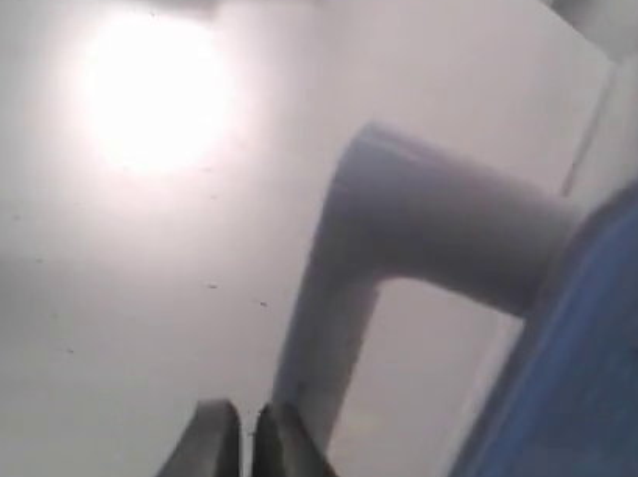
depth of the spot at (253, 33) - 81 cm.
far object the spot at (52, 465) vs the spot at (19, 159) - The spot at (19, 159).
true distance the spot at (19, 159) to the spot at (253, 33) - 36 cm.
